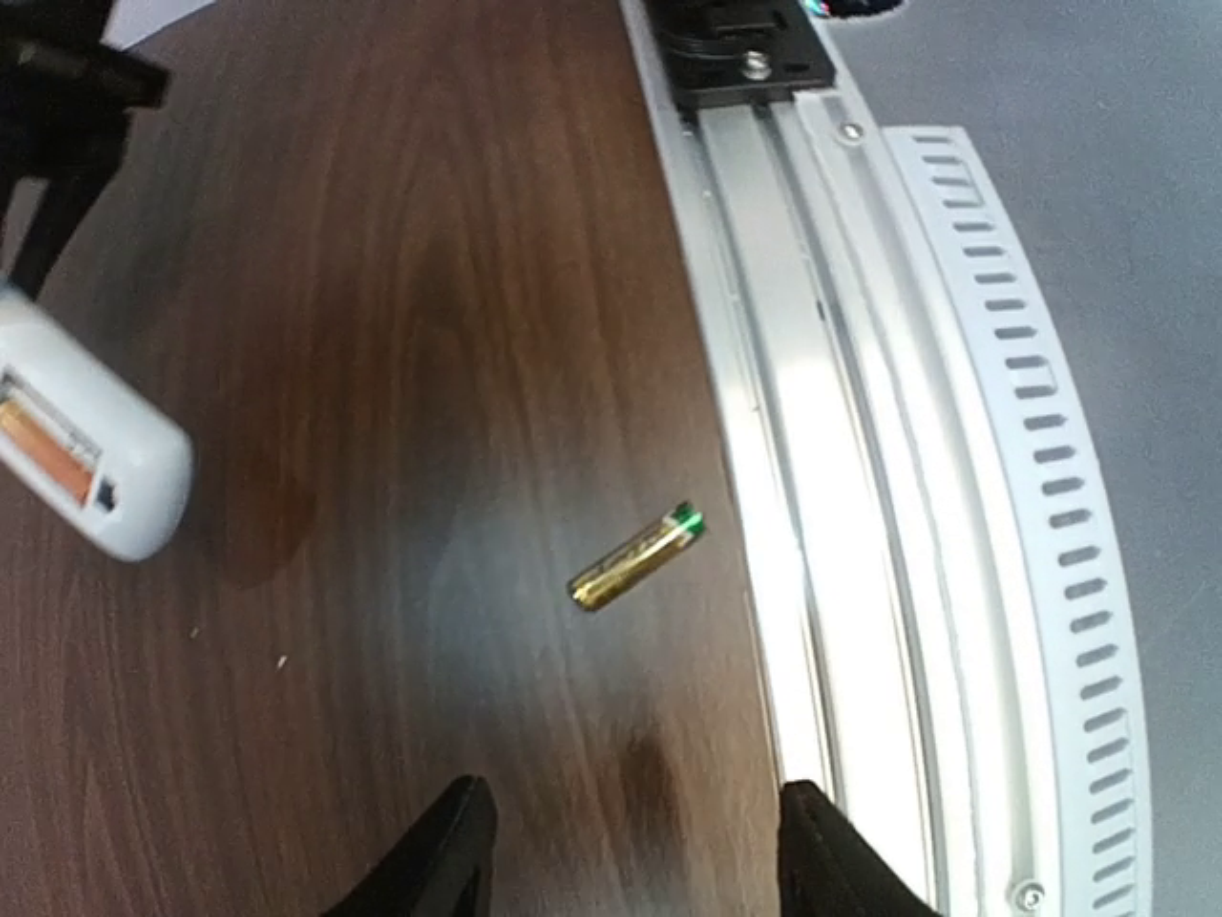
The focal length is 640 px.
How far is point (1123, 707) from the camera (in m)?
0.158
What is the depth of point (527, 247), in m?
0.218
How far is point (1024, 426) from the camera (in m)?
0.184
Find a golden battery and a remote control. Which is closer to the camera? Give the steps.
Golden battery: at (638, 558), depth ≈ 18.8 cm
Remote control: at (130, 478), depth ≈ 13.6 cm
Depths: 13.6 < 18.8
Closer to the camera: remote control
